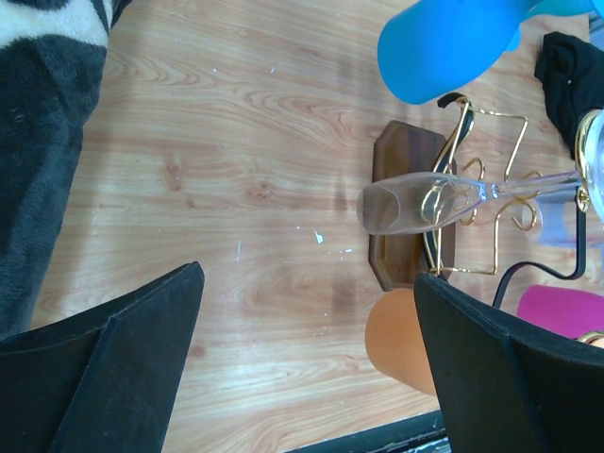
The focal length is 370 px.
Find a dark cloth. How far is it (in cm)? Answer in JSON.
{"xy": [569, 70], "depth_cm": 60.9}
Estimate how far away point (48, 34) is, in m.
0.167
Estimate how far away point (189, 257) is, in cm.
35.2
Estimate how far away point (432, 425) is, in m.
0.497
